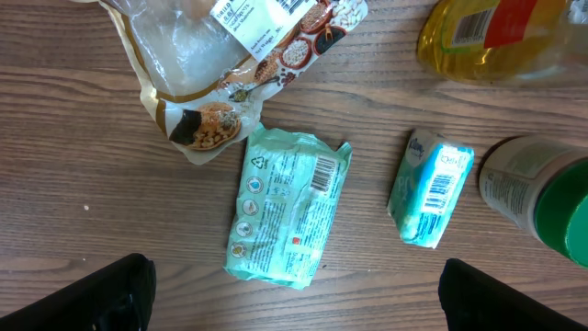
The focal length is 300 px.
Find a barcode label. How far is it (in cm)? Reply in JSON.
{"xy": [325, 168], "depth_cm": 21.8}
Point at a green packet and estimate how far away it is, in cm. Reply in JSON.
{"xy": [295, 171], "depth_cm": 21.8}
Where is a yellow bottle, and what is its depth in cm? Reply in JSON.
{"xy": [511, 42], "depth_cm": 12.7}
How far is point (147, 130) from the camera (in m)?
0.228
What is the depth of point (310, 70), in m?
0.217
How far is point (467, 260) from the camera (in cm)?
27.2
